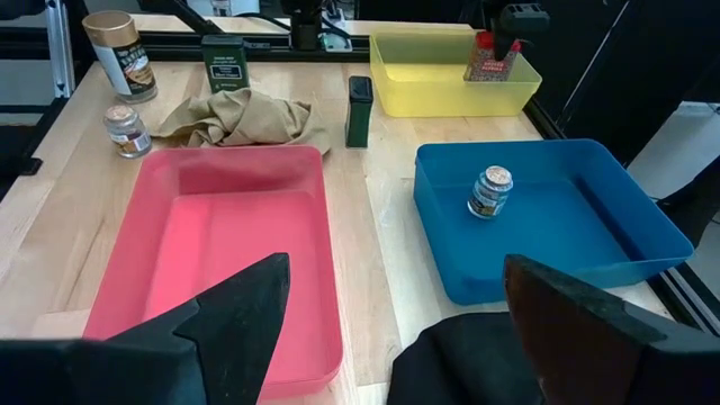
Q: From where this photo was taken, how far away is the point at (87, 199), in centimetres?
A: 41.7
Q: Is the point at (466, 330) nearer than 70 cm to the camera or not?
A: yes
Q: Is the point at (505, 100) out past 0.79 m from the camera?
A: no
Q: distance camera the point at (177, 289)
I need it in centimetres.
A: 35.6
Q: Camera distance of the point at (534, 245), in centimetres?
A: 43.4
